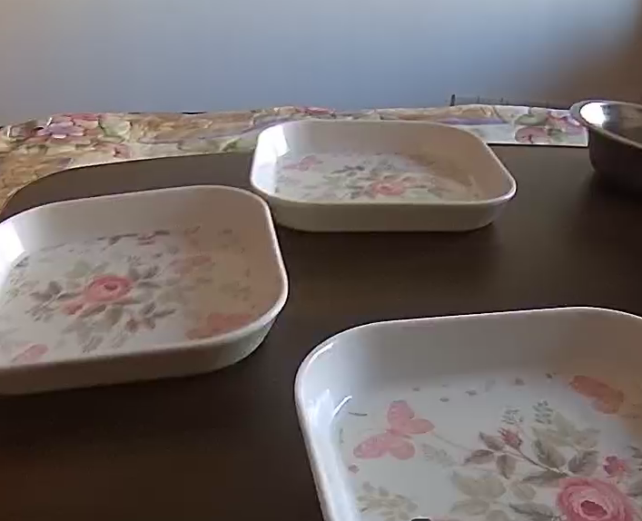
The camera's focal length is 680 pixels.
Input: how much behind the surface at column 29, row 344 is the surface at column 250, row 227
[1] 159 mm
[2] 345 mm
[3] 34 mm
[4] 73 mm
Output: 4
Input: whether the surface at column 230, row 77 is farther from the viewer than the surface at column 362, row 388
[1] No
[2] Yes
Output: 2
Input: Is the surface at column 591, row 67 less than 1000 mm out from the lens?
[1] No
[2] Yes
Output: 1
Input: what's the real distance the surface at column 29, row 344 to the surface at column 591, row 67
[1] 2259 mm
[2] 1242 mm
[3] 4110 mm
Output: 1
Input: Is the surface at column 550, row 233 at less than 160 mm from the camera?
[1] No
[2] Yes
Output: 1
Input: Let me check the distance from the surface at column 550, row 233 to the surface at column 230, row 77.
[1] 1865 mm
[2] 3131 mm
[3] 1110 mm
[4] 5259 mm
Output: 1
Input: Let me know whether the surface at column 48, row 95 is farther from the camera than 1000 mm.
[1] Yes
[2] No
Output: 1
